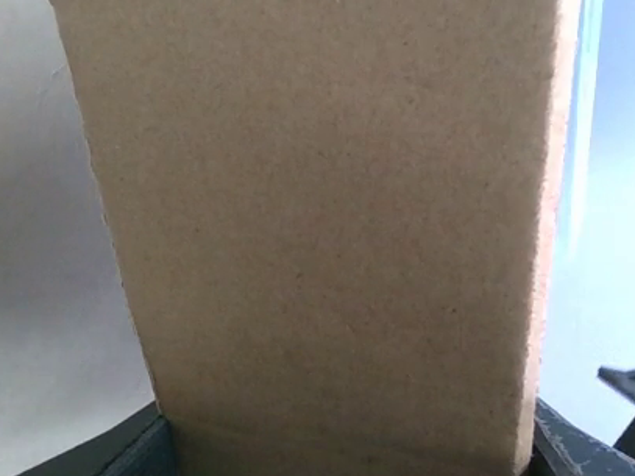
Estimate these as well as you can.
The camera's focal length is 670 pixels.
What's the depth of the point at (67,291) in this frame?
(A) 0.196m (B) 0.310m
(B) 0.310m
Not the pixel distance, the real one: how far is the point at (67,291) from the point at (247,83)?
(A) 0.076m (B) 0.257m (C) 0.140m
(B) 0.257m
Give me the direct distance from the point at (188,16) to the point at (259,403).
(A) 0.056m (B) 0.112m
(A) 0.056m
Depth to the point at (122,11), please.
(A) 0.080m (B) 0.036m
(A) 0.080m
